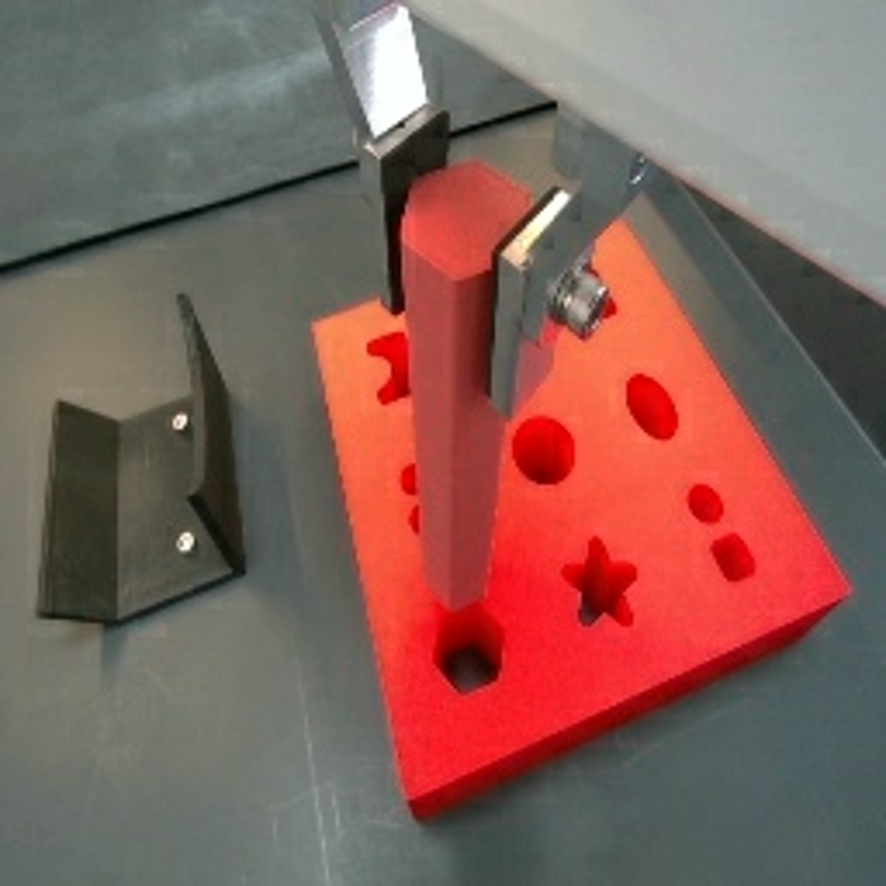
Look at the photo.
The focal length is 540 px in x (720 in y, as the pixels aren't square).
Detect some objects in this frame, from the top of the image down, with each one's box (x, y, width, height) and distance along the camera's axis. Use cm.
- red board with holes: [315, 225, 533, 592], 27.6 cm
- black angled bracket: [38, 294, 208, 329], 35.1 cm

